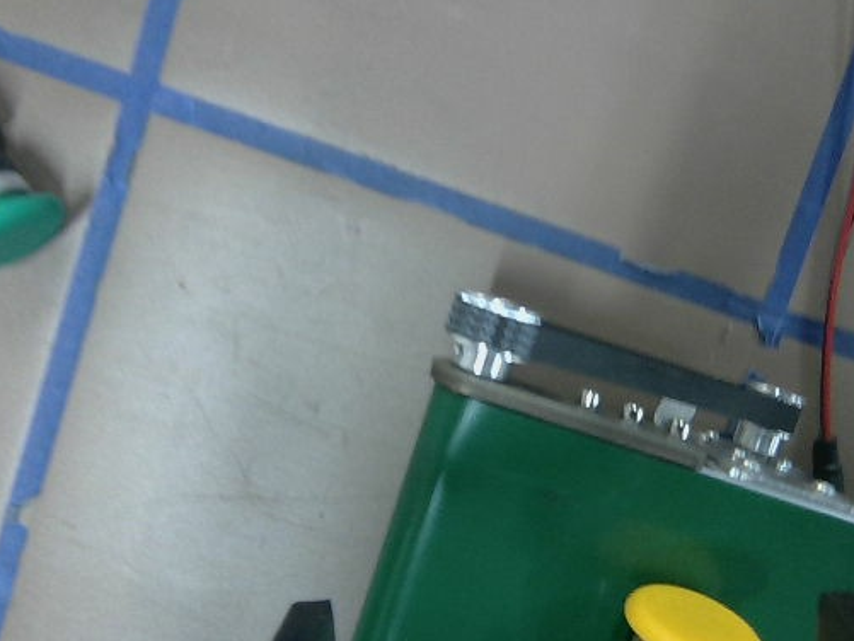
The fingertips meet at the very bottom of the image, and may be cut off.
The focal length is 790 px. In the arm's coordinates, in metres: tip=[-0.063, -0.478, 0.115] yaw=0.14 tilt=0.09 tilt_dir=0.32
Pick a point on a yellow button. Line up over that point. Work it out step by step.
Yellow button: pixel (691, 633)
Going straight down, the gripper lands at: (532, 508)
Gap right in the picture ≈ 0.043 m
Gap up in the picture ≈ -0.033 m
Picture right, in the arm's axes = (cos(yaw), sin(yaw)) = (cos(0.14), sin(0.14)) = (0.990, 0.140)
Picture up, in the arm's axes = (-sin(yaw), cos(yaw)) = (-0.140, 0.990)
Move = gap right × picture right + gap up × picture up = 0.043 × (0.990, 0.140) + (-0.033) × (-0.140, 0.990) = (0.047, -0.027) m
Goal = tip + move = (-0.063, -0.478) + (0.047, -0.027) = (-0.016, -0.505) m
Distance to move = √(0.047² + (-0.027)²) = 0.054 m
Lined up before moving (within 0.02 m)? 0.054 ≥ 0.02, so no
